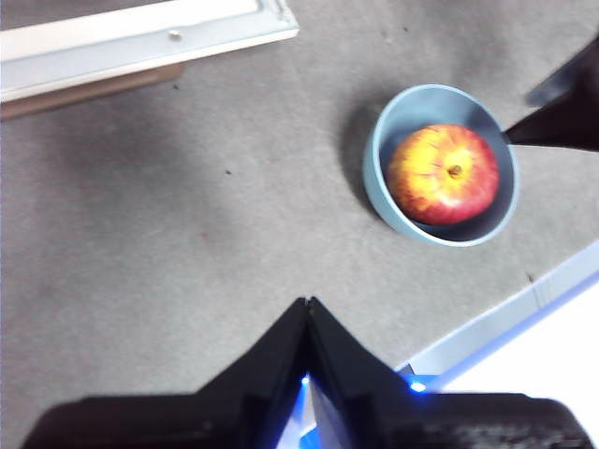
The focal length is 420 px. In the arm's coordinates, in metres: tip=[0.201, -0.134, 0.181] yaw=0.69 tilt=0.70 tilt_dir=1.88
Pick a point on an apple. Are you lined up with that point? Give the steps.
Apple: at (442, 174)
Spot straight below the gripper: (232, 340)
Gap right in the image ≈ 0.130 m
Gap up in the image ≈ 0.108 m
Image right, in the arm's axes = (cos(yaw), sin(yaw)) = (cos(0.69), sin(0.69)) = (0.771, 0.637)
Image up, in the arm's axes = (-sin(yaw), cos(yaw)) = (-0.637, 0.771)
Move = gap right × image right + gap up × image up = 0.130 × (0.771, 0.637) + 0.108 × (-0.637, 0.771) = (0.031, 0.166) m
New position = tip + move = (0.201, -0.134) + (0.031, 0.166) = (0.232, 0.032) m
Distance to move = √(0.031² + 0.166²) = 0.169 m
Lined up (within 0.02 m)? 0.169 ≥ 0.02, so no
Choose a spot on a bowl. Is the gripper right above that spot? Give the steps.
Bowl: at (386, 200)
Spot straight below the gripper: (232, 340)
Gap right in the image ≈ 0.091 m
Gap up in the image ≈ 0.088 m
Image right, in the arm's axes = (cos(yaw), sin(yaw)) = (cos(0.69), sin(0.69)) = (0.771, 0.637)
Image up, in the arm's axes = (-sin(yaw), cos(yaw)) = (-0.637, 0.771)
Move = gap right × image right + gap up × image up = 0.091 × (0.771, 0.637) + 0.088 × (-0.637, 0.771) = (0.014, 0.126) m
New position = tip + move = (0.201, -0.134) + (0.014, 0.126) = (0.215, -0.008) m
Distance to move = √(0.014² + 0.126²) = 0.127 m
Lined up (within 0.02 m)? 0.127 ≥ 0.02, so no
